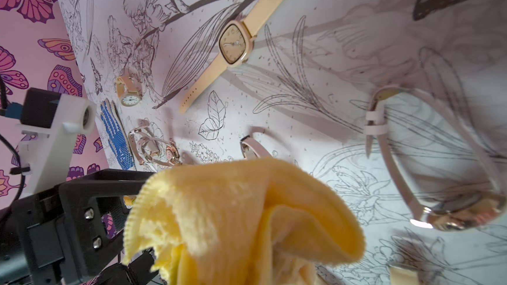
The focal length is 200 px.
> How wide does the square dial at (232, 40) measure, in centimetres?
2.7 cm.
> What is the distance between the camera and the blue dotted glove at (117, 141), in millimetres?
493 mm.
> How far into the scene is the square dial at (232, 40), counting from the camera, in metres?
0.181 m.
